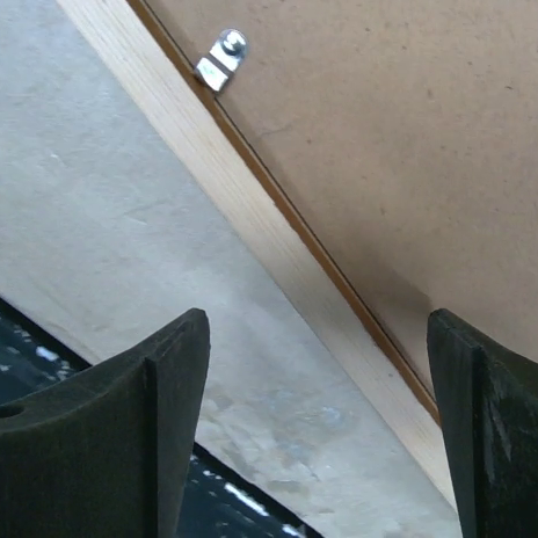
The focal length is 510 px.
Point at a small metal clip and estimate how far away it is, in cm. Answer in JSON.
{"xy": [217, 67], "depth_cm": 13.1}
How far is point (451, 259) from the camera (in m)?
0.151
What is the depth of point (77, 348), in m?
0.193
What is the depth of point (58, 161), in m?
0.159
